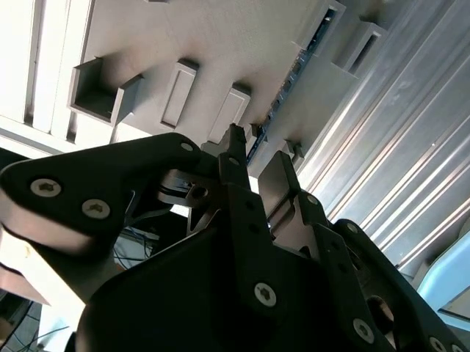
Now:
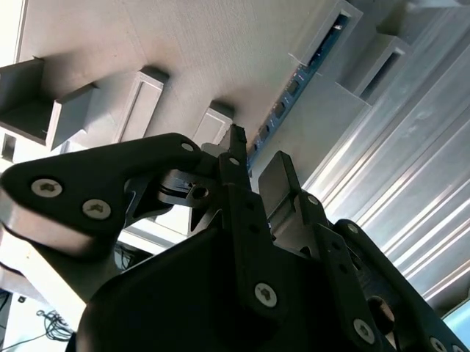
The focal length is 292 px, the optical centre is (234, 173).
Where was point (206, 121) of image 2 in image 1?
[230, 99]
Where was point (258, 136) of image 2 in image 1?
[270, 108]
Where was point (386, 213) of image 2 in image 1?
[381, 171]
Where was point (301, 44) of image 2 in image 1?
[301, 33]
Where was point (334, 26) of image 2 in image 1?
[325, 18]
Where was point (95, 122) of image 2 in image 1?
[141, 106]
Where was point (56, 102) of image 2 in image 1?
[119, 88]
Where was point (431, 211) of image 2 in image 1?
[419, 167]
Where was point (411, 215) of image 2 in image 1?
[403, 172]
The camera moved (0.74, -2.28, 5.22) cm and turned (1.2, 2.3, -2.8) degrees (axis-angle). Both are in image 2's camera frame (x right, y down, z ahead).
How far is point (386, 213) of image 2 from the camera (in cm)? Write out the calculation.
Match in image 1: (381, 171)
Lens distortion: small
Without the rotation = (381, 171) rotated by (-1.2, -2.3, 2.8) degrees = (366, 184)
Parallax in y = 184 − 213 = -29 px
Pixels from centre = 184 − 173 = 11 px
Depth = (focal length × move down − pixels from centre × move ahead) ÷ parallax = (292 × (-2.28) − 11 × 5.22) ÷ (-29) = (-665.76 − 57.42) ÷ (-29) = -723.18 ÷ (-29) = 24.9 cm
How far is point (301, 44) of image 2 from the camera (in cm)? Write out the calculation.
Match in image 1: (301, 33)
Lens distortion: small
Without the rotation = (301, 33) rotated by (-1.2, -2.3, 2.8) degrees = (295, 45)
Parallax in x = 295 − 301 = -6 px, too small to triangulate
Estimated depth ≈ 17.2 cm
